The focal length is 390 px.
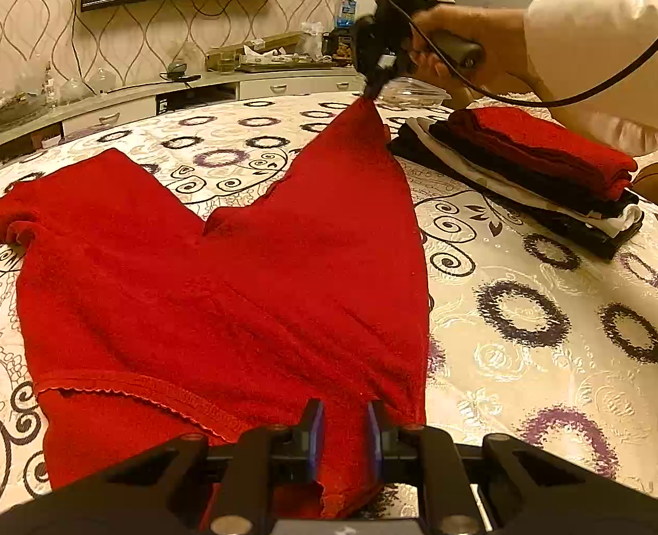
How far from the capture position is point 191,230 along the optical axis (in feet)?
0.941

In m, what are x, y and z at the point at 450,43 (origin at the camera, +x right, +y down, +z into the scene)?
(0.113, -0.221, 0.319)

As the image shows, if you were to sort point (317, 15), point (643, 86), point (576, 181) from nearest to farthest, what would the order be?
point (643, 86)
point (576, 181)
point (317, 15)

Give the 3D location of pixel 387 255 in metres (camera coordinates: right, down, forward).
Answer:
(0.040, -0.008, 0.267)

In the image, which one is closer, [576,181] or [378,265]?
[378,265]

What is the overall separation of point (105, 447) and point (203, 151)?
1.322ft

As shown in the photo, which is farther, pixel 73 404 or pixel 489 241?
pixel 489 241

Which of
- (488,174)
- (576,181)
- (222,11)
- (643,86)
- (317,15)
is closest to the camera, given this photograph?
(643,86)

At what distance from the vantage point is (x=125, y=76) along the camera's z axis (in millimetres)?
1723

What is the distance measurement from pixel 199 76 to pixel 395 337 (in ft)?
6.556

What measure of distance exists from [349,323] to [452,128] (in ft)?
1.006

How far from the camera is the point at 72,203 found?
0.323 meters

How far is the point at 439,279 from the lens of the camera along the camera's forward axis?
261mm

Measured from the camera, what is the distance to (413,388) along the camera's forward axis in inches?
6.79

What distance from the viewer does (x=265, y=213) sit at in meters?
0.289

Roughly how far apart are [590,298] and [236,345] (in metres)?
0.264

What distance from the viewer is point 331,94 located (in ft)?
2.777

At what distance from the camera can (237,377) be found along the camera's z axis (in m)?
0.172

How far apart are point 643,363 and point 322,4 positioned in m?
2.734

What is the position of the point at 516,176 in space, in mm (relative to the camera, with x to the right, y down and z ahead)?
(187, -98, 357)

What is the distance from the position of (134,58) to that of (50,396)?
218.1 cm

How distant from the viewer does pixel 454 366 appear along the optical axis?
196mm

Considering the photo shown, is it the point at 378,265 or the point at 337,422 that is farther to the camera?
the point at 378,265
